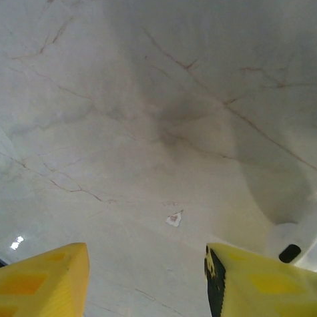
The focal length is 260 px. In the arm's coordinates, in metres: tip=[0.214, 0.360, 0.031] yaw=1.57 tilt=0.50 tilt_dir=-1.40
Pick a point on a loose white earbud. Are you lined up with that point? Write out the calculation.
Loose white earbud: at (316, 230)
Spot straight below the gripper: (170, 219)
Gap right in the image ≈ 0.048 m
Gap up in the image ≈ 0.017 m, after correcting for the viewing angle (in raw pixels, the point is below the landing spot)
Image right, in the arm's axes = (cos(yaw), sin(yaw)) = (cos(1.57), sin(1.57)) = (0.001, 1.000)
Image up, in the arm's axes = (-sin(yaw), cos(yaw)) = (-1.000, 0.001)
Move = gap right × image right + gap up × image up = 0.048 × (0.001, 1.000) + 0.017 × (-1.000, 0.001) = (-0.017, 0.048) m
Goal = tip + move = (0.214, 0.360) + (-0.017, 0.048) = (0.197, 0.408) m
Length of the move = √((-0.017)² + 0.048²) = 0.051 m
Lined up (within 0.02 m)? 0.051 ≥ 0.02, so no
